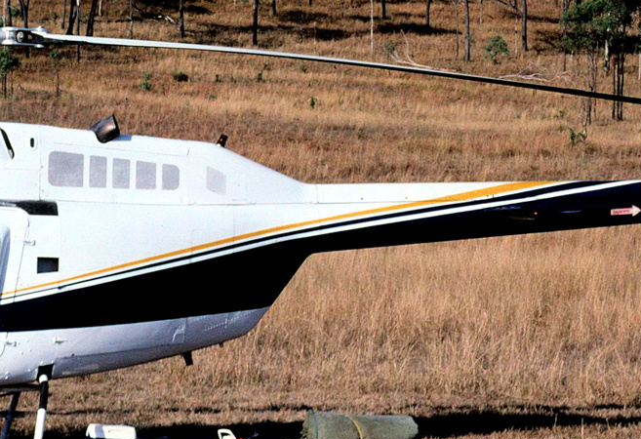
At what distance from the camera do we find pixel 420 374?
46.5ft

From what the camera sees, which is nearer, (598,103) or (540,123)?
(540,123)

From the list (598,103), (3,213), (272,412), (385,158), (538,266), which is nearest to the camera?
(3,213)

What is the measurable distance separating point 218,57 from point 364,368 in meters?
46.4

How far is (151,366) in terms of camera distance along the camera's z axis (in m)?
14.8

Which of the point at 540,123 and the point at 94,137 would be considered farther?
the point at 540,123

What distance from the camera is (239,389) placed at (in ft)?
44.3

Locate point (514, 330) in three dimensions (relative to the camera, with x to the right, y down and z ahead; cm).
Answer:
(265, 152, 1617)

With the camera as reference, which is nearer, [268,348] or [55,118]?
[268,348]

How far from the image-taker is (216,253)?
1019 cm

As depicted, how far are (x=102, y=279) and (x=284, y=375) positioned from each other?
4.74m

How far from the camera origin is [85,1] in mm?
72282

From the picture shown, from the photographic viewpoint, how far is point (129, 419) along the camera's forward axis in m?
12.0

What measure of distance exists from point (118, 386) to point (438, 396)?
3.77 m

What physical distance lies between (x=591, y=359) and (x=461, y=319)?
2.17 metres

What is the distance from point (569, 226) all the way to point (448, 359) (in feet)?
12.7

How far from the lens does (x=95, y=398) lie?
12991 millimetres

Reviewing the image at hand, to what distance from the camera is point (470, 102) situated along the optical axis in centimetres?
4992

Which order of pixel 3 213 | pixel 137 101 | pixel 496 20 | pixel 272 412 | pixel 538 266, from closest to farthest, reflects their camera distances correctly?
pixel 3 213, pixel 272 412, pixel 538 266, pixel 137 101, pixel 496 20

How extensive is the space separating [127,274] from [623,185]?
194 inches

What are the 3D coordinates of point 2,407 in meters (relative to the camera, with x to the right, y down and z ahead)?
(-3.89, 2.31, 13.75)

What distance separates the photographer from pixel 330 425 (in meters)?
10.5

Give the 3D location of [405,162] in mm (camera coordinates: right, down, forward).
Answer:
(2476, -1686, 34331)
